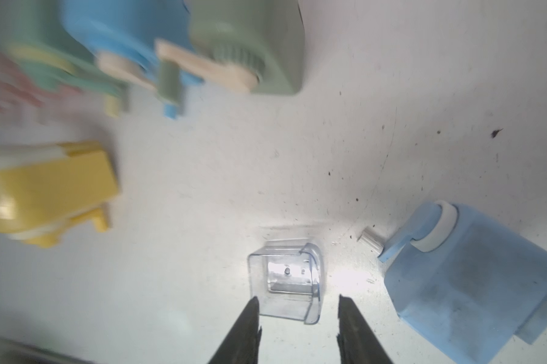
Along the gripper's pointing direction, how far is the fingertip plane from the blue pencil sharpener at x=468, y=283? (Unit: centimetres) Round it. About 2 cm.
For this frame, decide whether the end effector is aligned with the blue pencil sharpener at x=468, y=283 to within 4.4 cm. No.
